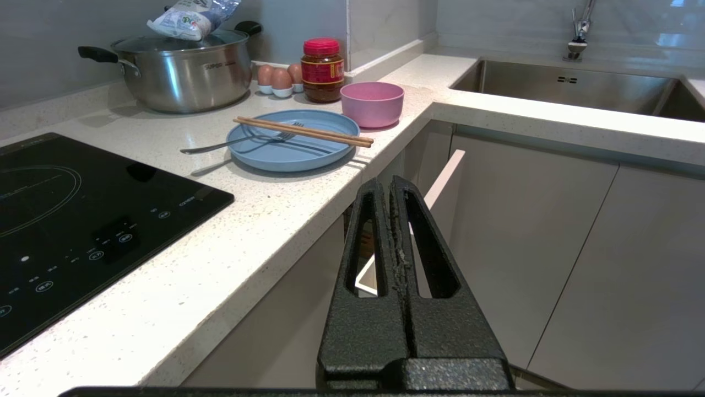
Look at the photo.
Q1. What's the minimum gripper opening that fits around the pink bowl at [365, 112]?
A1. 0.104 m.

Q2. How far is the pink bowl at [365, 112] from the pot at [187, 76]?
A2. 0.323 m.

